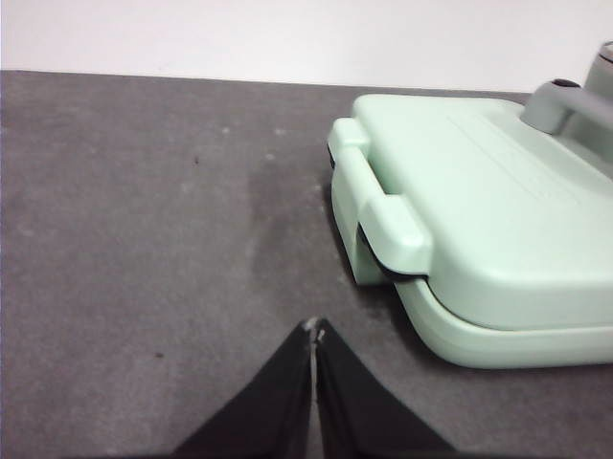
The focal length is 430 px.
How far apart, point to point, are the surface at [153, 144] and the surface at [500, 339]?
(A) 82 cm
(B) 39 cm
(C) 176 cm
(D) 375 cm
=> B
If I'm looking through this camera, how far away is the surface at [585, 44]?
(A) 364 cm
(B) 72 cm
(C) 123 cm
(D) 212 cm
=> B
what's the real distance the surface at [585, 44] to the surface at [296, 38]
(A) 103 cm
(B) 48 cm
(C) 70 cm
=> B
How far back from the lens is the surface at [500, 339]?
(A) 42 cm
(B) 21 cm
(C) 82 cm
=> B
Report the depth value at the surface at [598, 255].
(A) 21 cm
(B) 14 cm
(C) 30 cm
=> A
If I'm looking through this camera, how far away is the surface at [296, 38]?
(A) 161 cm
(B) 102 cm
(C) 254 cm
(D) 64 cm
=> D
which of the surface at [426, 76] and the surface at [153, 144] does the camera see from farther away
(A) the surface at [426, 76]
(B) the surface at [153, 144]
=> A
